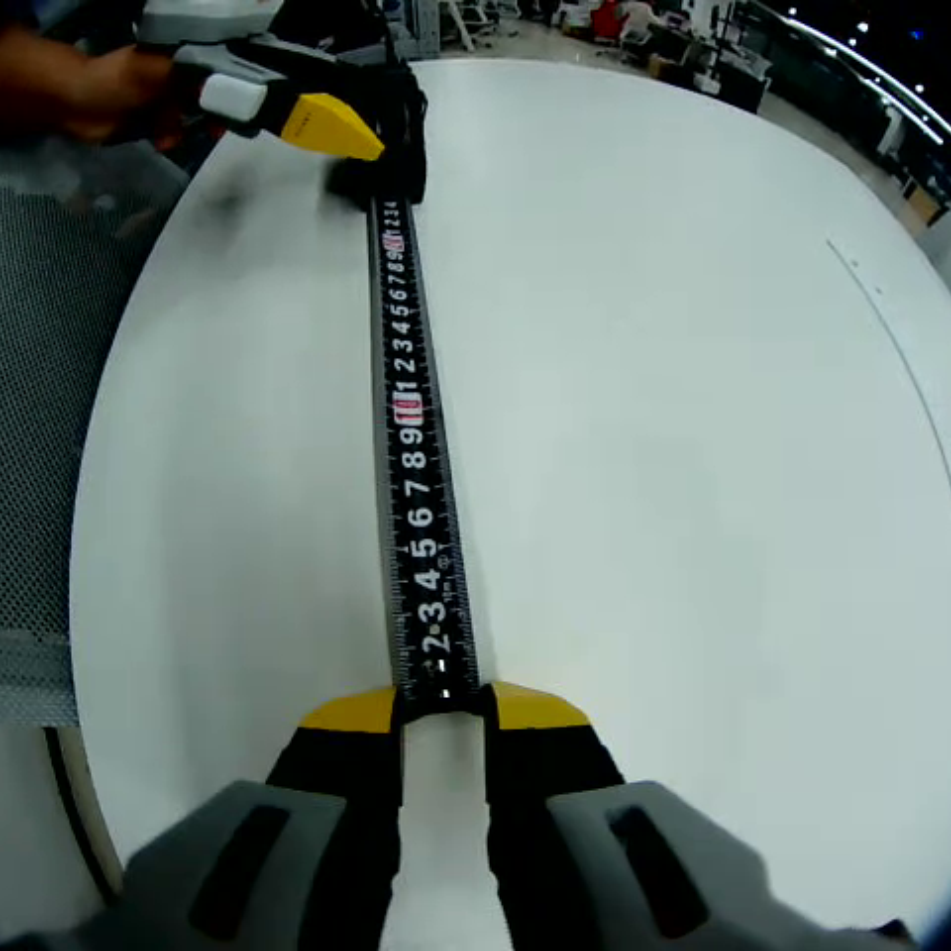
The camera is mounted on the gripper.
- Planning a pinch grasp: is the black tape measure narrower than the 6 centimeters finger gap?
a) No b) Yes
- b)
